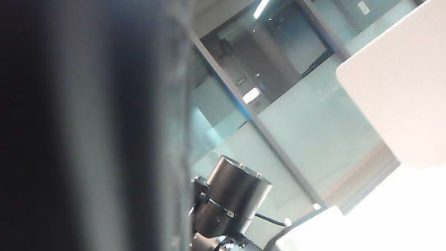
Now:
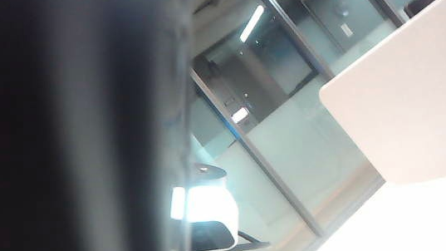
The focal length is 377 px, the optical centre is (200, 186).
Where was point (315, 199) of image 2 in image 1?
[325, 182]
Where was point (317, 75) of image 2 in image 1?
[332, 54]
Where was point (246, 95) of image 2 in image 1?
[258, 74]
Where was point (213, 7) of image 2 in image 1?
out of view
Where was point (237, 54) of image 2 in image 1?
[250, 32]
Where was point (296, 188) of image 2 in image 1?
[306, 170]
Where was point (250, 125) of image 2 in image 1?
[261, 105]
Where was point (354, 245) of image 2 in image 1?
[365, 227]
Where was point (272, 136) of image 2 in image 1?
[284, 117]
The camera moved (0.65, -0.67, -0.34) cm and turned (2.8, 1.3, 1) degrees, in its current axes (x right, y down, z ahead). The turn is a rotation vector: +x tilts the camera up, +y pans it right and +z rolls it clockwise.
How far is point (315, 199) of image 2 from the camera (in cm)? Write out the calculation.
Match in image 1: (325, 182)
Lens distortion: small
With the camera's turn undone = (325, 182) rotated by (-2.8, -1.3, -1) degrees = (316, 198)
Parallax in x = 316 - 315 = 1 px, too small to triangulate
Depth by eye ≈ 344.1 cm
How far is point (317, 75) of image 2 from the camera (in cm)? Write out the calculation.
Match in image 1: (332, 54)
Lens distortion: small
With the camera's turn undone = (332, 54) rotated by (-2.8, -1.3, -1) degrees = (318, 73)
Parallax in y = 73 - 75 = -2 px, too small to triangulate
Depth by eye ≈ 357.0 cm
